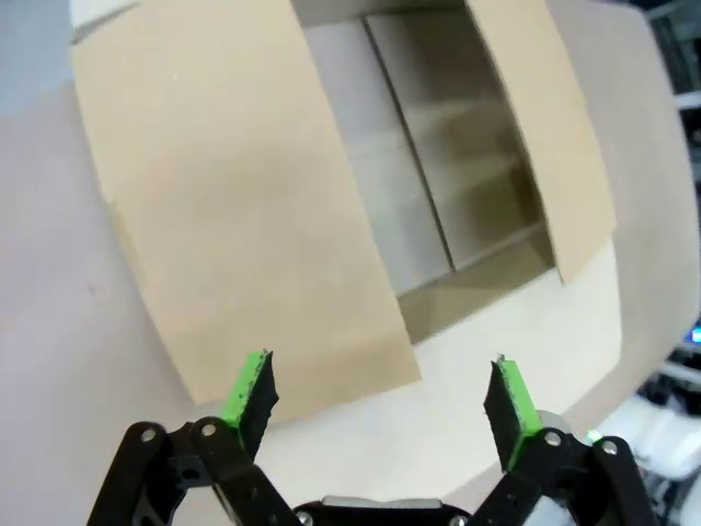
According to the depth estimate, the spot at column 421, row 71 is 34 centimetres from the camera.
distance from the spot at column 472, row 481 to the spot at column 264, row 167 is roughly 42 centimetres
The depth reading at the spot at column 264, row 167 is 18 centimetres.
